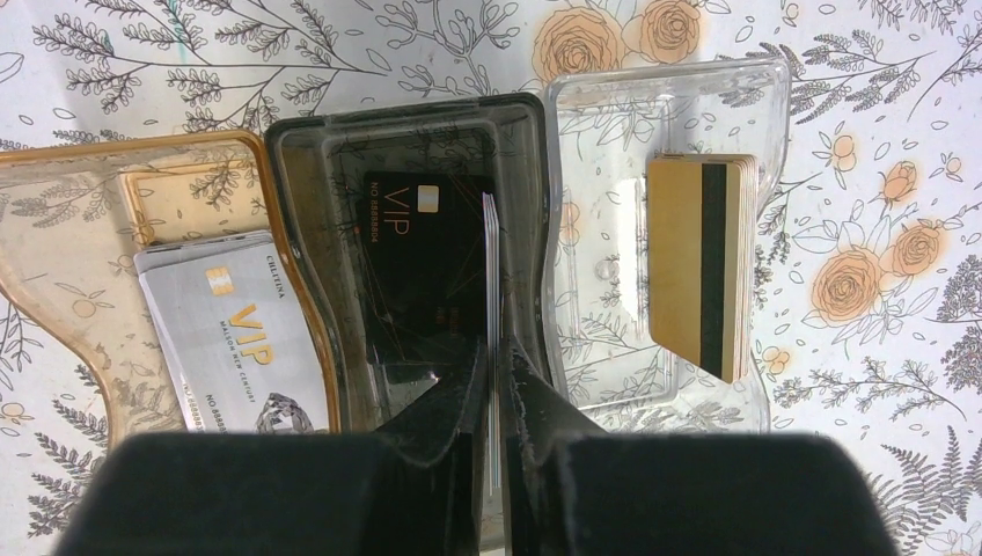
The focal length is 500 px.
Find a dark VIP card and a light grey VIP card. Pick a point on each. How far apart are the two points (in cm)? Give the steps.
Dark VIP card: at (417, 209), depth ≈ 20.6 cm
Light grey VIP card: at (233, 324), depth ≈ 20.8 cm
Offset across the image ≈ 9.1 cm
Depth offset = 20.8 - 20.6 = 0.2 cm
Distance = √(offset across the image² + depth offset²) = √(9.1² + 0.2²) = 9.1 cm
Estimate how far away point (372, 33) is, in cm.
19.3
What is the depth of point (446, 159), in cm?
20.7
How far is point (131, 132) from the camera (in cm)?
19.0
